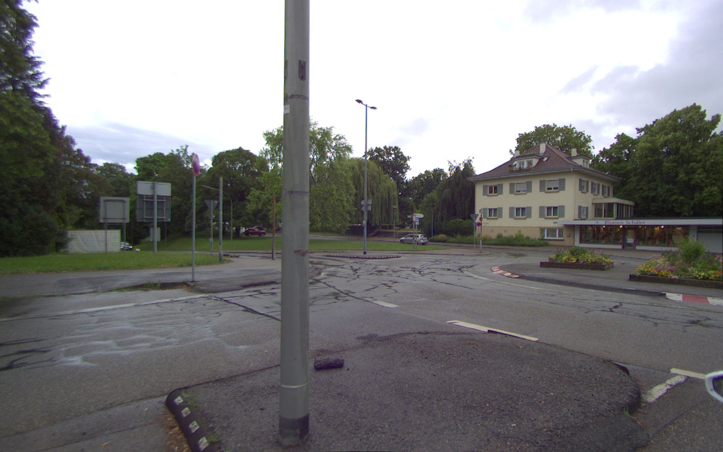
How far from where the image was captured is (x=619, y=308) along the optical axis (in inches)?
308

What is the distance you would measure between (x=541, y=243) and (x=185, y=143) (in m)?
63.0

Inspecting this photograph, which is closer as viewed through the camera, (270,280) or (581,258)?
(270,280)

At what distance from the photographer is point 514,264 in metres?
16.4

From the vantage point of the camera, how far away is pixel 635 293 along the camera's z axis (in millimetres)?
9606

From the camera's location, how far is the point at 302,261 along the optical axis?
7.63 ft

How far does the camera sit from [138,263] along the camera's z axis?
13.0m

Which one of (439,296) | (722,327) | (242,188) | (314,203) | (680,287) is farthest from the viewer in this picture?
(242,188)

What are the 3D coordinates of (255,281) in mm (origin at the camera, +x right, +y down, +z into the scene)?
(-3036, 1411, 10305)

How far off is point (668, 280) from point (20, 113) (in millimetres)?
18736

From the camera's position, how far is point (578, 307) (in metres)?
7.37

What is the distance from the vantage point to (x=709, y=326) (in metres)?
6.17

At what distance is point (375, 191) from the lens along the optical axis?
68391 mm

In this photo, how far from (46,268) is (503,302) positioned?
13.0m

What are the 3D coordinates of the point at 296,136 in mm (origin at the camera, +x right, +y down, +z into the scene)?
(-423, -547, 2300)

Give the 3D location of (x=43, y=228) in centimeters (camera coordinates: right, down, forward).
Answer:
(-1735, -3, 2004)

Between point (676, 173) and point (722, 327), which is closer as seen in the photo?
point (722, 327)

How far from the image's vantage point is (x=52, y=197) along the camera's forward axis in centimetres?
2120

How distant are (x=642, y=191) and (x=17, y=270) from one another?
2420 inches

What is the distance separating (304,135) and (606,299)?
8.96m

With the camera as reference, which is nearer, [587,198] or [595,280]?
[595,280]

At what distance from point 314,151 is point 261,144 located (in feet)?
24.7

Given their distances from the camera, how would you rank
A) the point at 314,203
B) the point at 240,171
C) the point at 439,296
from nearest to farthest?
the point at 439,296 < the point at 314,203 < the point at 240,171
